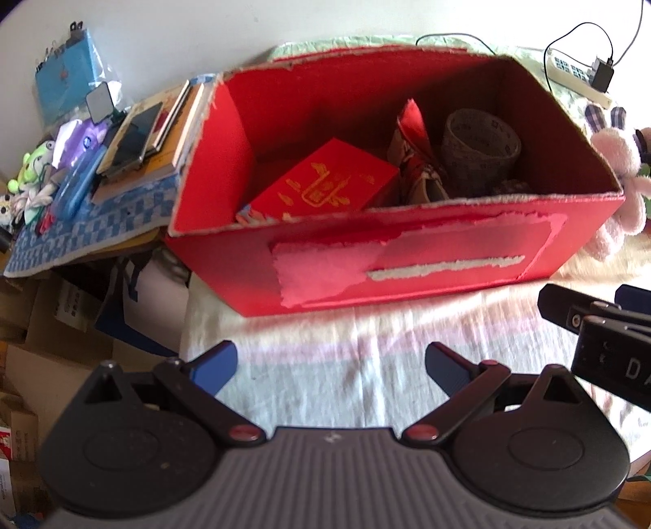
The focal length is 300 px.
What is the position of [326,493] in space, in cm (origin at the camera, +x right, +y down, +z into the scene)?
(-0.2, 4.0, 4.3)

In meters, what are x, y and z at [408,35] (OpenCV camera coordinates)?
(0.156, -0.508, 0.494)

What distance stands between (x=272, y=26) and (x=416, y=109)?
0.509 m

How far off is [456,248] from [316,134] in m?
0.212

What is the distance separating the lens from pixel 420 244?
0.540ft

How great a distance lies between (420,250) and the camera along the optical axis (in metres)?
0.170

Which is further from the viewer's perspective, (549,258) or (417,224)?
(549,258)

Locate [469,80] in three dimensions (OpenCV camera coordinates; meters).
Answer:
(0.136, -0.194, 0.243)

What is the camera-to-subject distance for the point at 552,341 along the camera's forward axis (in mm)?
216

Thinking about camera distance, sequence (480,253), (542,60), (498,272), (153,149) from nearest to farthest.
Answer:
(480,253) < (498,272) < (153,149) < (542,60)

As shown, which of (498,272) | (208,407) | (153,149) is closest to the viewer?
(208,407)

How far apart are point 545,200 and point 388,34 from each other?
1.951ft

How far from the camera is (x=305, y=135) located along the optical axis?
1.002ft

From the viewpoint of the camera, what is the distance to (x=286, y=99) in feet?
0.852

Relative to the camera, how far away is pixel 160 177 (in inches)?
14.28

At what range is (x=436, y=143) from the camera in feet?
1.063

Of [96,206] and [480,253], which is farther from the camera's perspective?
[96,206]

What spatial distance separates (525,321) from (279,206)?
237 mm

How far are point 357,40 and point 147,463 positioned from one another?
2.257 feet

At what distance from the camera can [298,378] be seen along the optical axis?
23.0 cm

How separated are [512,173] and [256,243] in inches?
10.92

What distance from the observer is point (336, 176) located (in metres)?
0.257

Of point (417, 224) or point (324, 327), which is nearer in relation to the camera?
point (417, 224)
